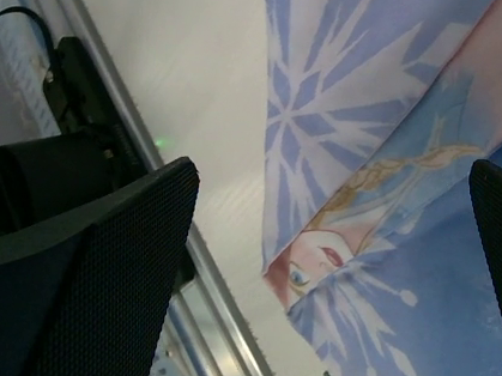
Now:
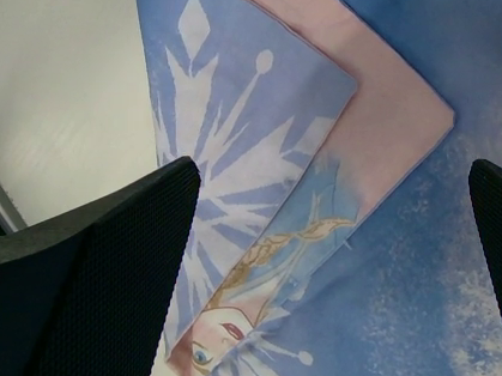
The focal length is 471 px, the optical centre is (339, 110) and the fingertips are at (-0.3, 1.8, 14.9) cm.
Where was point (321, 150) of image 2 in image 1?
[451, 62]
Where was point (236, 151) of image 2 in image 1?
[352, 61]
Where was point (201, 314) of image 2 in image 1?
[301, 234]
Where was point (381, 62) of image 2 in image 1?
out of view
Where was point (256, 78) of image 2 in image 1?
out of view
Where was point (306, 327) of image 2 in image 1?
[412, 264]
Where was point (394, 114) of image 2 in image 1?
out of view
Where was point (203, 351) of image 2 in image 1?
[299, 272]
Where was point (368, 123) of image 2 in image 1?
out of view
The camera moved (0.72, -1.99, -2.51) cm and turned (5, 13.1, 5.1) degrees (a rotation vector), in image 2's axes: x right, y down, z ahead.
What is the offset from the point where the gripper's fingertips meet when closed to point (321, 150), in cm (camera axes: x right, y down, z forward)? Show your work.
Match in image 1: (451, 62)
Lens distortion: small
With the camera's turn undone = (451, 62) rotated by (-5, -13.1, -5.1) degrees = (338, 99)
Parallax in y = 99 - 150 = -51 px
Pixels from centre = 99 - 110 = -11 px
Depth = (focal length * move down - pixels from centre * move ahead) / parallax = (471 * (-1.99) - (-11) * (-2.51)) / (-51) = (-937.29 - 27.61) / (-51) = -964.9 / (-51) = 18.9 cm
Right of the camera = (x - centre x) * depth / focal length = (321 - 339) * 18.9 / 471 = -0.7 cm
Down from the camera = (y - centre y) * depth / focal length = (150 - 110) * 18.9 / 471 = 1.6 cm
Offset = (right, down, depth) - fingertips = (-0.7, 1.6, 18.9) - (-0.3, 1.8, 14.9) = (-0.4, -0.2, 4.0) cm
Would closing now pinch that exact spot? no
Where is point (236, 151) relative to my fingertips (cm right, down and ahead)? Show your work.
Match in image 1: (352, 61)
Lens distortion: small
With the camera's turn undone = (352, 61) rotated by (-5, -13.1, -5.1) degrees = (241, 106)
Parallax in y = 106 - 151 = -45 px
Pixels from centre = 106 - 110 = -4 px
Depth = (focal length * move down - pixels from centre * move ahead) / parallax = (471 * (-1.99) - (-4) * (-2.51)) / (-45) = (-937.29 - 10.04) / (-45) = -947.33 / (-45) = 21.1 cm
Right of the camera = (x - centre x) * depth / focal length = (236 - 339) * 21.1 / 471 = -4.6 cm
Down from the camera = (y - centre y) * depth / focal length = (151 - 110) * 21.1 / 471 = 1.8 cm
Offset = (right, down, depth) - fingertips = (-4.6, 1.8, 21.1) - (-0.3, 1.8, 14.9) = (-4.3, 0.0, 6.2) cm
Would closing now pinch that exact spot? no
